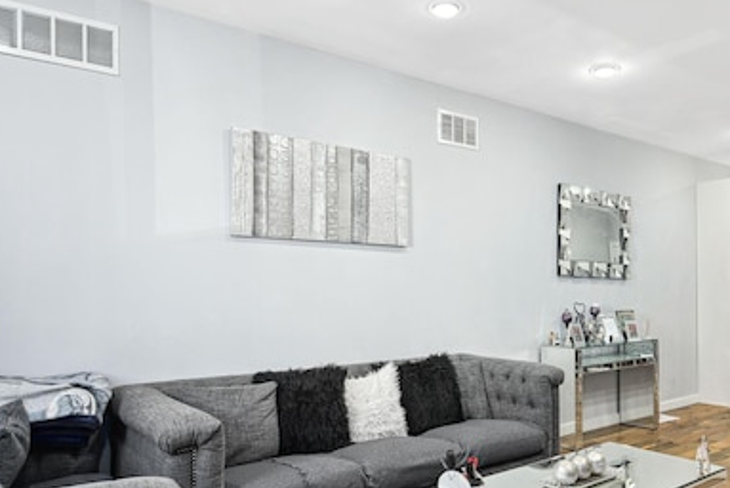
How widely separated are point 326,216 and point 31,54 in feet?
5.14

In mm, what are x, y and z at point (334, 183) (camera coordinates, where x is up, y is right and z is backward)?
(350, -163, -3825)

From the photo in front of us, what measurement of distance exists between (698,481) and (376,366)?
1.89 m

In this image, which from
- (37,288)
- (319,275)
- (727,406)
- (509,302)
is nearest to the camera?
(37,288)

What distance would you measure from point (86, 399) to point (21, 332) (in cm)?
48

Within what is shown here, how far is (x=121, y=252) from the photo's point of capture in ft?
10.6

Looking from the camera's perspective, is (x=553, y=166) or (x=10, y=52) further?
(x=553, y=166)

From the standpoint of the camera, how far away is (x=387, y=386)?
139 inches

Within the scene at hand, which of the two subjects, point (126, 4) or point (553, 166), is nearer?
point (126, 4)

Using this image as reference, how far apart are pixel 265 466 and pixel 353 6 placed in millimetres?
2282

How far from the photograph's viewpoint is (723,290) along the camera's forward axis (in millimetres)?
5980

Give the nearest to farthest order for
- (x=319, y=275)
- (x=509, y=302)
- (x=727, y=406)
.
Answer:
1. (x=319, y=275)
2. (x=509, y=302)
3. (x=727, y=406)

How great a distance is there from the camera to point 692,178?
6251 mm

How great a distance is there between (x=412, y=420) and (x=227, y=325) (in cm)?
115

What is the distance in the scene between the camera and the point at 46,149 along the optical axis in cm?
311

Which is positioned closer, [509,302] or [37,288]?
[37,288]

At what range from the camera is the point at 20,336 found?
2965 mm

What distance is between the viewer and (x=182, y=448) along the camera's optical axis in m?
2.39

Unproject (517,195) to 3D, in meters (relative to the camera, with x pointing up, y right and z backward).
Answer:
(0.38, 1.19, -4.76)

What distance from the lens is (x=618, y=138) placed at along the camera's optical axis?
18.3 ft

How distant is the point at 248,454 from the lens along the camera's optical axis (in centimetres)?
299

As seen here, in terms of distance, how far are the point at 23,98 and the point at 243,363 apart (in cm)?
159

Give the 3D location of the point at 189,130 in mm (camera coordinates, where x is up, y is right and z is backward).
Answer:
(572, -876, -3438)
